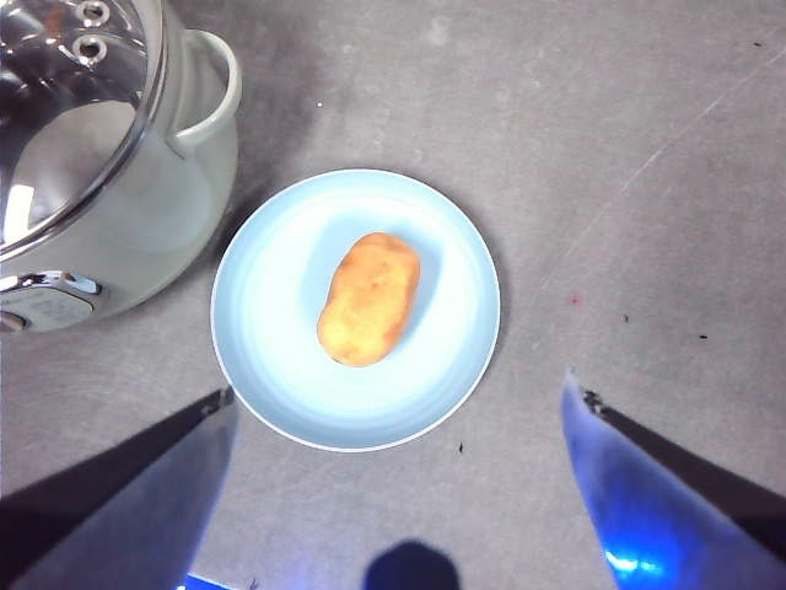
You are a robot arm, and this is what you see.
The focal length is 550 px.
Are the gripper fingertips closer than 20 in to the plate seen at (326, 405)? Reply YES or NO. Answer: YES
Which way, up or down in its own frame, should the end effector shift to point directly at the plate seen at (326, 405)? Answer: down
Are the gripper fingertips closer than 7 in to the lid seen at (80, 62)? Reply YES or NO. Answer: NO
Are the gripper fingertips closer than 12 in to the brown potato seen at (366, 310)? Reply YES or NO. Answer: YES
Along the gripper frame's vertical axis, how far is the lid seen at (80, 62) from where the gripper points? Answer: 3.3 in up
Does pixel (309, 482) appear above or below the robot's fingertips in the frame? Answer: below
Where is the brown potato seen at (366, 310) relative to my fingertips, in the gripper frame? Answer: 0.9 in left; 2.5 in down; 8.2 in forward
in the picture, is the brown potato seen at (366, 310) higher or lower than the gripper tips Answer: higher
